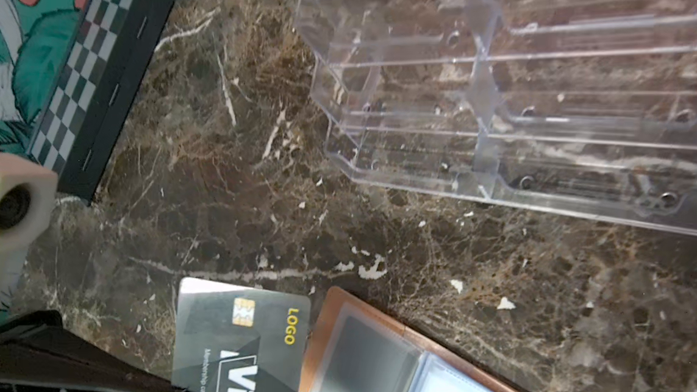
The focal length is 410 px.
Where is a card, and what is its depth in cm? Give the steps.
Position in the image: (239, 326)
Edge pixels: (172, 373), (297, 389)
Apparent size = sqrt((297 - 172)^2 + (389 - 373)^2) = 126 px
Real size ≈ 5.4 cm
Distance from the camera = focal length * real size / apparent size = 410 * 5.4 / 126 = 17.6 cm
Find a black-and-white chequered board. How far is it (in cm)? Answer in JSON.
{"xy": [60, 121], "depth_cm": 46.6}
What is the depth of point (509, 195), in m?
0.216
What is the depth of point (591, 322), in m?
0.186
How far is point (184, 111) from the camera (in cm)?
40.3
